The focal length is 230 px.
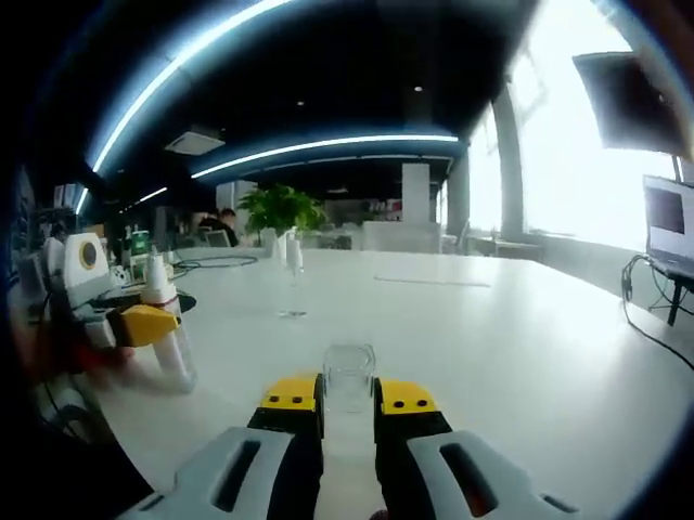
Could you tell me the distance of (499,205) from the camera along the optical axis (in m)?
2.333

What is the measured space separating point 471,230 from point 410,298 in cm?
260.8

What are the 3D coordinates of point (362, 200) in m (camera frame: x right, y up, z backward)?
(0.119, 1.580, -5.269)

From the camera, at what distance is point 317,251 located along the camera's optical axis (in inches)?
45.48

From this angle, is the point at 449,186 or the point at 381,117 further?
the point at 449,186

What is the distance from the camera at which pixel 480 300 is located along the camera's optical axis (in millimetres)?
403

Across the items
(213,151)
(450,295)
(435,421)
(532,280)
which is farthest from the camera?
(213,151)

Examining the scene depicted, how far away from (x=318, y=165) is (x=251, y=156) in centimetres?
164.9

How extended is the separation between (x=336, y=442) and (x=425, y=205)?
18.403 ft

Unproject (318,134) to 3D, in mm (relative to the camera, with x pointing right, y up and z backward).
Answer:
(-705, 2384, -3586)

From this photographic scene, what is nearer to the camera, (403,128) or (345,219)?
(403,128)

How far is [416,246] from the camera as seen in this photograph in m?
1.244

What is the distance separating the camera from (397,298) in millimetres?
429

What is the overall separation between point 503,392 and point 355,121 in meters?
3.958

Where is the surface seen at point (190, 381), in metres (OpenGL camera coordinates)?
(-0.143, -0.098, -0.140)

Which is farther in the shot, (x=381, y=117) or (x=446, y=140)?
(x=446, y=140)

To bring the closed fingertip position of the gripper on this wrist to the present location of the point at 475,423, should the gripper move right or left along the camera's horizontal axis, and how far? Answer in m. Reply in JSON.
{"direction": "right", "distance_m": 0.074}

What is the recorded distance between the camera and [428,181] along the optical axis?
518.5 cm

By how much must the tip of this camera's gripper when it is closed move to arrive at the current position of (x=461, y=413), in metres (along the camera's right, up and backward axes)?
(0.067, -0.054, -0.008)

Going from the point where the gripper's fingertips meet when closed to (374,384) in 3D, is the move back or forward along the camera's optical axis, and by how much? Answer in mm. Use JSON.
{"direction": "back", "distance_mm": 30}

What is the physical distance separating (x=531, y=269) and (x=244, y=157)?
4916 millimetres

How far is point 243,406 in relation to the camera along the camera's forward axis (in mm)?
138

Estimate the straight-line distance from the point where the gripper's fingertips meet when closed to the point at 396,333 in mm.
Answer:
164

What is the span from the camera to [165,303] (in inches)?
4.84

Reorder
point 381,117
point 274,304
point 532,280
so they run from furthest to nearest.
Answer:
point 381,117
point 532,280
point 274,304

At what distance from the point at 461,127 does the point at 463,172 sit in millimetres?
1009

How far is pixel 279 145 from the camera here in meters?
3.772
